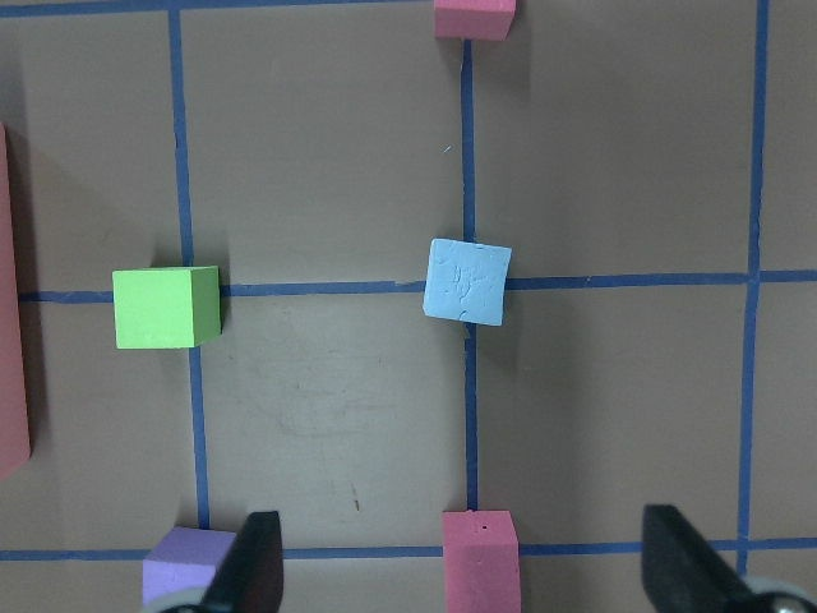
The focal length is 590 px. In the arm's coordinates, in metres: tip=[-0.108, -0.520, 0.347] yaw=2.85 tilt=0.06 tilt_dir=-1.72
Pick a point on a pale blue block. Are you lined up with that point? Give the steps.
Pale blue block: at (466, 271)
Where the gripper would land: (433, 353)
Error right in the picture ~ 0.025 m
Error up in the picture ~ 0.069 m
Picture right, in the arm's axes = (cos(yaw), sin(yaw)) = (cos(2.85), sin(2.85)) = (-0.958, 0.287)
Picture up, in the arm's axes = (-sin(yaw), cos(yaw)) = (-0.287, -0.958)
Move = error right * picture right + error up * picture up = 0.025 * (-0.958, 0.287) + 0.069 * (-0.287, -0.958) = (-0.044, -0.059) m
Goal = tip + move = (-0.108, -0.520) + (-0.044, -0.059) = (-0.152, -0.579) m
Distance to move = sqrt((-0.044)**2 + (-0.059)**2) = 0.074 m
Lined up (within 0.02 m)? 0.074 >= 0.02, so no
